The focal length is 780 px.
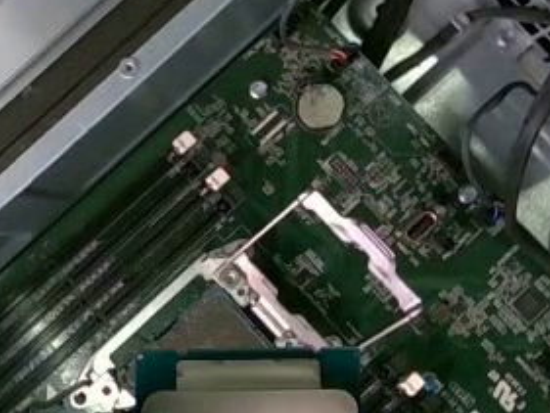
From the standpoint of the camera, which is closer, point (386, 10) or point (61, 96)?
point (61, 96)

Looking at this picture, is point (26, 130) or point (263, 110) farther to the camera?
point (263, 110)

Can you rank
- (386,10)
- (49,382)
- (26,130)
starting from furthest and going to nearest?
(386,10), (49,382), (26,130)

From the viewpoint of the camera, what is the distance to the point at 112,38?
0.19m

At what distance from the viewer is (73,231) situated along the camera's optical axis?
33.1 centimetres

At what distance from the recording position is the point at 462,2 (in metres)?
0.36

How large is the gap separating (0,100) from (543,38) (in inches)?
9.46

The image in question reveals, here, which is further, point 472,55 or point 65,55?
point 472,55

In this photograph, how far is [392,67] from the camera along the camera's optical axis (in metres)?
0.35

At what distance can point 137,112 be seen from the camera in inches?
11.33

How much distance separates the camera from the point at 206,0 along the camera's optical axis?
0.618ft

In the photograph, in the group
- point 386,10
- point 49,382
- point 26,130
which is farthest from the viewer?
point 386,10

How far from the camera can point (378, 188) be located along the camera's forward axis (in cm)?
34.1

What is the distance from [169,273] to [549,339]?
0.16 m

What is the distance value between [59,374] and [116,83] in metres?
0.18

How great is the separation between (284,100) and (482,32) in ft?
0.32

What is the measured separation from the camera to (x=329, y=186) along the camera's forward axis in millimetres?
340

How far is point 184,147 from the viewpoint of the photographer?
0.33 m

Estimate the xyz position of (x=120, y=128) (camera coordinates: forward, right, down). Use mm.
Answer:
(286, -58, -29)

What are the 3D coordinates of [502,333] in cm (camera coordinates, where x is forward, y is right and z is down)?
(34.5, 9.6, 5.3)

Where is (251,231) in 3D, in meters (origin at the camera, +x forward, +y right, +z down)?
(0.337, -0.011, 0.011)

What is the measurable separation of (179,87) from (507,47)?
0.15 meters

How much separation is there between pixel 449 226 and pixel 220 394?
0.21 metres
